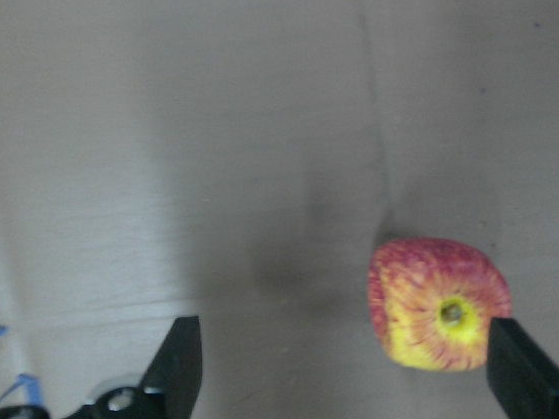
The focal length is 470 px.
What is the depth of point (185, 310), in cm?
24.9
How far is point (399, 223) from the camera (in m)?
0.25
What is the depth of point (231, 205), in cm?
24.5
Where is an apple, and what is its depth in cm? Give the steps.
Pixel: (436, 290)
Opposite edges: (369, 304), (510, 304)
Apparent size = 510 - 369 = 141 px
Actual size ≈ 5.5 cm
Distance from the camera = focal length · actual size / apparent size = 470 · 5.5 / 141 = 18.3 cm
